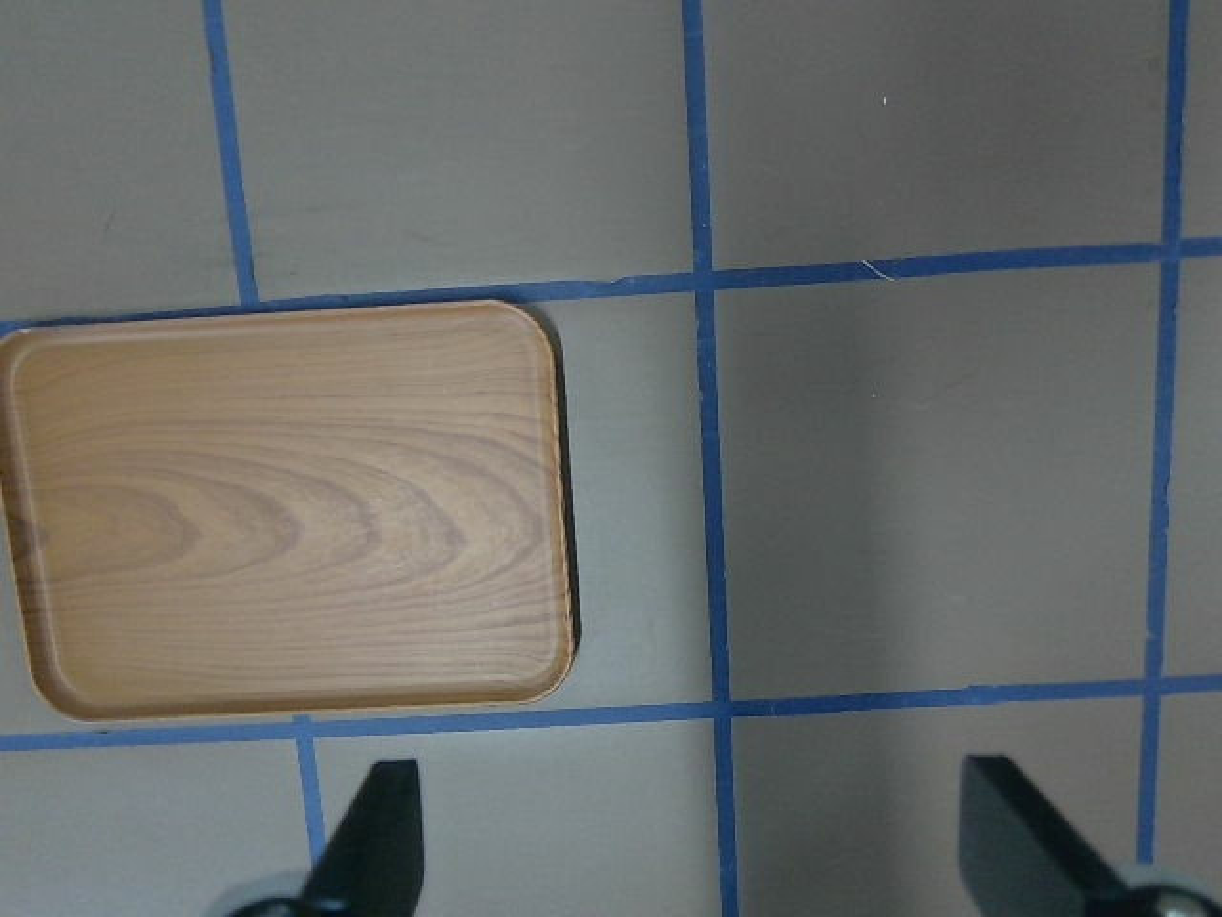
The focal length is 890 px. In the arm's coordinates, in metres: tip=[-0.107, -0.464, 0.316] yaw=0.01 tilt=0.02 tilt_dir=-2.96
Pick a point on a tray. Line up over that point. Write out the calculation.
Tray: at (294, 511)
Spot straight below the gripper: (654, 496)
Offset right in the picture ≈ -0.200 m
Offset up in the picture ≈ -0.005 m
Picture right, in the arm's axes = (cos(yaw), sin(yaw)) = (cos(0.01), sin(0.01)) = (1.000, 0.010)
Picture up, in the arm's axes = (-sin(yaw), cos(yaw)) = (-0.010, 1.000)
Move = offset right · picture right + offset up · picture up = -0.200 · (1.000, 0.010) + (-0.005) · (-0.010, 1.000) = (-0.200, -0.007) m
Target = tip + move = (-0.107, -0.464) + (-0.200, -0.007) = (-0.307, -0.471) m
Length of the move = √((-0.200)² + (-0.007)²) = 0.200 m
Lined up before moving (within 0.02 m)? 0.200 ≥ 0.02, so no
